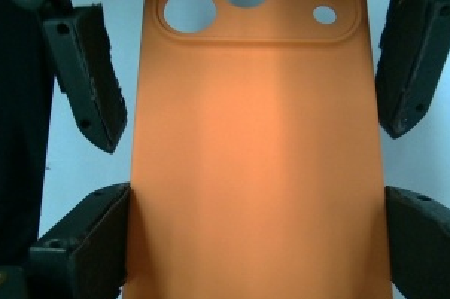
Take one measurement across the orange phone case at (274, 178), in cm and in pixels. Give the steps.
Physical span ≈ 6.4 cm
Edge pixels: (131, 178), (382, 178)
Span in pixels = 382 − 131 = 251 px
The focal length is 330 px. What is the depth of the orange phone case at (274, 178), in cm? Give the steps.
Distance from the camera = focal length × physical span ÷ span in pixels = 330 × 6.4 ÷ 251 = 8.4 cm
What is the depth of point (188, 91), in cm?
8.7
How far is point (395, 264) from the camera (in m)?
0.078
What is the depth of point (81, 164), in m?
0.177
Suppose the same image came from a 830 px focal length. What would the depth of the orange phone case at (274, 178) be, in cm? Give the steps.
Distance from the camera = focal length × physical span ÷ span in pixels = 830 × 6.4 ÷ 251 = 21.2 cm
